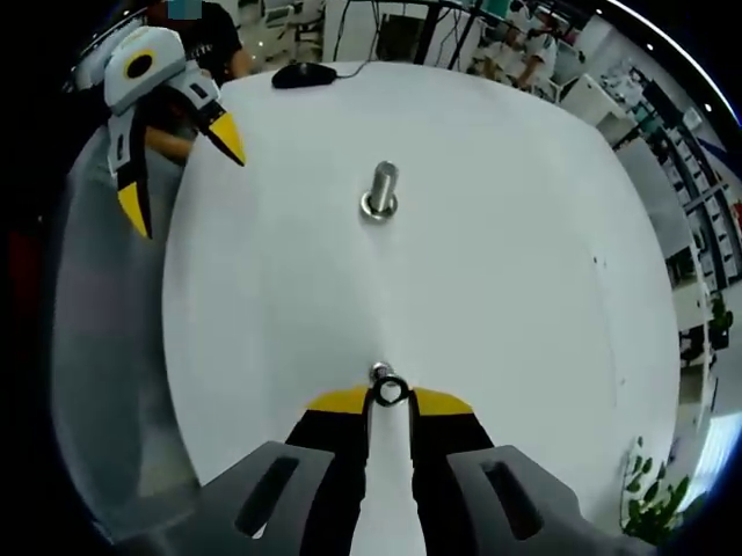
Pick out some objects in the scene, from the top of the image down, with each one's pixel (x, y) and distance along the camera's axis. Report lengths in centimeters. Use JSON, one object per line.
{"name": "silver metal bolt", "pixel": [380, 203], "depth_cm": 21.1}
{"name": "silver metal bolt", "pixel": [379, 370], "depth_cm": 19.6}

